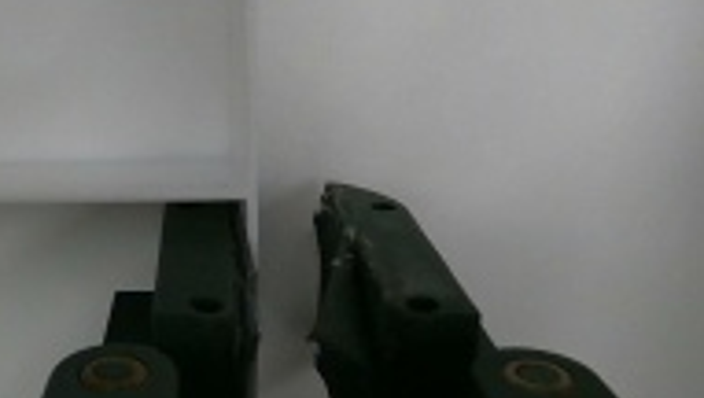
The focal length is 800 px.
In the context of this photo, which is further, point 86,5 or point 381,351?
point 86,5

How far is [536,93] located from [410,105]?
2.2cm

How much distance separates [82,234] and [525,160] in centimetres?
8.0

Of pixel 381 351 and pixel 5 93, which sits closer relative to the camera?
pixel 381 351

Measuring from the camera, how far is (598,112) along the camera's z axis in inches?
5.95

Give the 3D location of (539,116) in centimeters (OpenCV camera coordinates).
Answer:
(3.2, -1.5, 14.9)

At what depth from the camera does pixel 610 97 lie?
0.151 metres

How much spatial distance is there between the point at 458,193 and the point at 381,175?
1.4 cm

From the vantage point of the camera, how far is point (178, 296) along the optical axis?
7.9cm

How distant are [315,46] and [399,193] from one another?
3.0cm

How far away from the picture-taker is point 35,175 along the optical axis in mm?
128

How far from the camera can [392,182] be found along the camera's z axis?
0.481 feet

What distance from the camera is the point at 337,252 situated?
3.93 inches

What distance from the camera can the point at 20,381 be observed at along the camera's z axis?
5.56 inches

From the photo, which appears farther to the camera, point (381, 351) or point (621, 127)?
point (621, 127)

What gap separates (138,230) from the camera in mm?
140

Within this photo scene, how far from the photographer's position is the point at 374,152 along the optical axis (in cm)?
14.5

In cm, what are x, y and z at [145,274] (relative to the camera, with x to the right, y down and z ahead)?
(-3.6, 1.3, 13.7)

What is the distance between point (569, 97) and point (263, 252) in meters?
0.060

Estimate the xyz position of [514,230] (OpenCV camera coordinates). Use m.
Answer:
(0.028, 0.006, 0.152)

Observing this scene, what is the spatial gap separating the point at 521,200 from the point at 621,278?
0.024 metres
